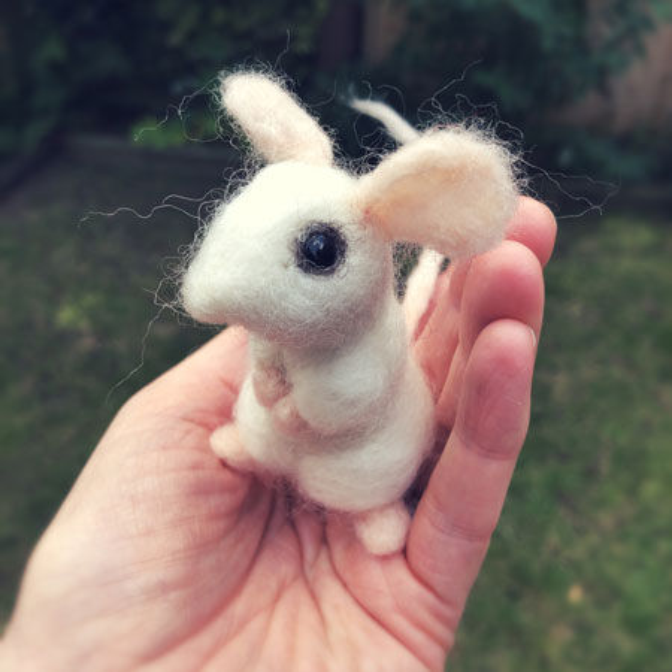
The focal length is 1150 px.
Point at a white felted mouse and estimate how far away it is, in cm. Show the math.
Location: (339, 300)
Edge pixels: (326, 506), (357, 103)
Size in pixels = √((357 - 326)² + (506 - 103)²) = 404 px
Actual size ≈ 7.3 cm
Depth = focal length × actual size / size in pixels = 1150 × 7.3 / 404 = 20.8 cm
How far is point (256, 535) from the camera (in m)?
0.25
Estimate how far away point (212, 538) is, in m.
0.24
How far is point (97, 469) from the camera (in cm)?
24.3
